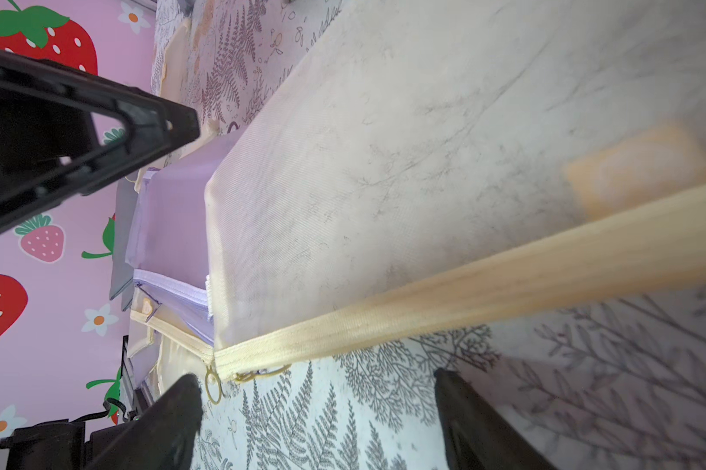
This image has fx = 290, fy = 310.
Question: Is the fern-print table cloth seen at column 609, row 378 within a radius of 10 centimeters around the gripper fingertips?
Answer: yes

